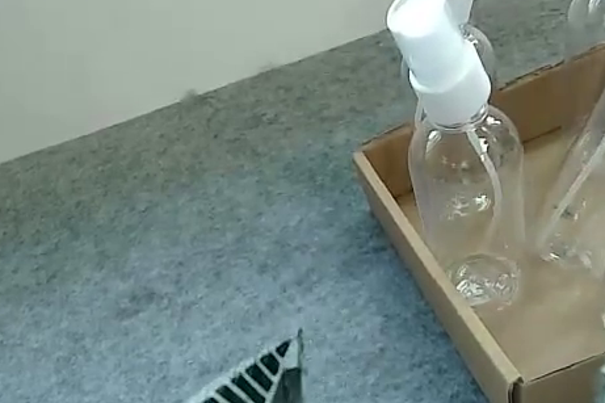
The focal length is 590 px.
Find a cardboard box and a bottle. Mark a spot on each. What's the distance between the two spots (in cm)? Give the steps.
Cardboard box: at (536, 359), depth ≈ 24.3 cm
Bottle: at (466, 150), depth ≈ 20.8 cm
Offset in the image plane ≈ 8.7 cm
Depth offset = 24.3 − 20.8 = 3.5 cm
Distance = √(offset in the image plane² + depth offset²) = √(8.7² + 3.5²) = 9.4 cm
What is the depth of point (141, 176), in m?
0.404
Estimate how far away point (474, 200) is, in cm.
22.2
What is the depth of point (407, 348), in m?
0.263
